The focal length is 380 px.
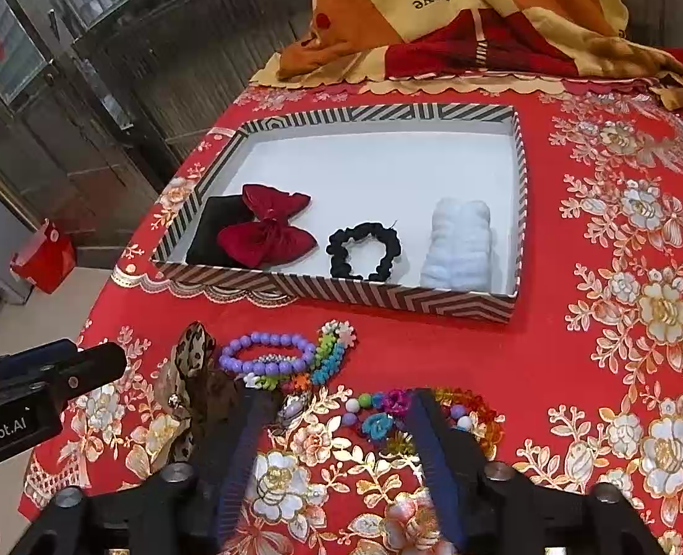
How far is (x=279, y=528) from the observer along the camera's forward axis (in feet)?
0.68

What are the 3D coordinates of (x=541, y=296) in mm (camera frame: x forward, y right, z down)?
(251, 146, 12)

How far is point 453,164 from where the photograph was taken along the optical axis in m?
0.35

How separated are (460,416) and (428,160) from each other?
25.0 centimetres

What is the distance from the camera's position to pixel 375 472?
215 mm

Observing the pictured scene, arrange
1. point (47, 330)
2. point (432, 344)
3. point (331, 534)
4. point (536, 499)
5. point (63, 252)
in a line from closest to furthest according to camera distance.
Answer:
point (536, 499) → point (331, 534) → point (432, 344) → point (47, 330) → point (63, 252)

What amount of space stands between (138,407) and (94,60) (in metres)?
1.18

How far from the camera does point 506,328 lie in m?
0.25

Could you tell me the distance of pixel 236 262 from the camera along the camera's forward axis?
0.32 meters

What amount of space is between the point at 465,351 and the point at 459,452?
16.9cm

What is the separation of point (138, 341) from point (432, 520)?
0.31 meters

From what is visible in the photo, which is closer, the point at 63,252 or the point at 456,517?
the point at 456,517

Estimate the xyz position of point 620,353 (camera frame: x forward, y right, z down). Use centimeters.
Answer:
(20.7, 19.3, 4.9)

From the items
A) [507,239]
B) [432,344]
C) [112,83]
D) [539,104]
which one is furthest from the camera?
[112,83]

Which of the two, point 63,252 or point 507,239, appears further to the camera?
point 63,252

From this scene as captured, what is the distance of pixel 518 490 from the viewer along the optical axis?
0.218ft

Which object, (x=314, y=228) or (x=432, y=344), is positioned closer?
(x=432, y=344)

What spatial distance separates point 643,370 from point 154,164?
1.46 meters

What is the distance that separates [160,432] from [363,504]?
6.97 inches

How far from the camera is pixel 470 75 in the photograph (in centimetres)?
44.8

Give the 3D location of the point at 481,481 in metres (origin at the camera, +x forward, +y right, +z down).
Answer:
(0.072, 0.031, 0.044)

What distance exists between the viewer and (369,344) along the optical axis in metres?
0.27

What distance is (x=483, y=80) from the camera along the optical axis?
432 millimetres
